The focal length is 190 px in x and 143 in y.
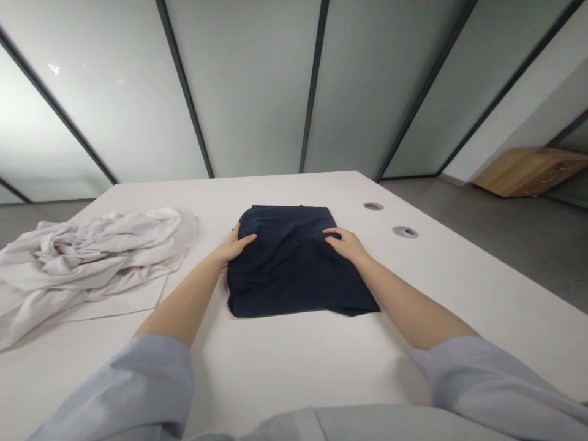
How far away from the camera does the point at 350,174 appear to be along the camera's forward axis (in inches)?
41.16

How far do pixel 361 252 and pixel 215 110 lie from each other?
1905 mm

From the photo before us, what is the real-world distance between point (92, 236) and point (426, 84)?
261.7cm

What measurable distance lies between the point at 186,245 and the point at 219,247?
0.493 ft

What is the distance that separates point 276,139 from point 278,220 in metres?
1.637

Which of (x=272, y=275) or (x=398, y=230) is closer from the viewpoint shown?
(x=272, y=275)

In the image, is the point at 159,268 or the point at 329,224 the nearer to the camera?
the point at 159,268

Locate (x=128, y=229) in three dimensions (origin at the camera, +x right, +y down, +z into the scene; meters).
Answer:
(-0.386, 0.028, 0.395)

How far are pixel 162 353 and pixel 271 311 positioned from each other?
0.608 ft

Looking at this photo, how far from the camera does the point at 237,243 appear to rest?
0.426 m

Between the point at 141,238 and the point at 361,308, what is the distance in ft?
1.699

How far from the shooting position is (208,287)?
13.53 inches

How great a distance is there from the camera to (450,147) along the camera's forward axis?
254.2 centimetres

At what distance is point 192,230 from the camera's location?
0.531 metres

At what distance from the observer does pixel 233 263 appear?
429mm

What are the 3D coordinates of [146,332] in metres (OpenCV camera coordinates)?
(-0.215, 0.220, 0.250)

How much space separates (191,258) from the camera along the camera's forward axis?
1.516 feet

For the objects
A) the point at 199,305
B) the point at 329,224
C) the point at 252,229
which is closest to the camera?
the point at 199,305

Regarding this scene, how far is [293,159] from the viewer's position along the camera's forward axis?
6.712 feet

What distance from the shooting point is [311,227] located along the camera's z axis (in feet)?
1.863

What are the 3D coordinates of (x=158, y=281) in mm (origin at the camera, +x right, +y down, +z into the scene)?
(-308, 185, 393)

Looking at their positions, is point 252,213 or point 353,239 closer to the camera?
point 353,239

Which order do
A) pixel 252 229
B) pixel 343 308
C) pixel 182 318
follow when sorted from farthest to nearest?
pixel 252 229 > pixel 343 308 > pixel 182 318
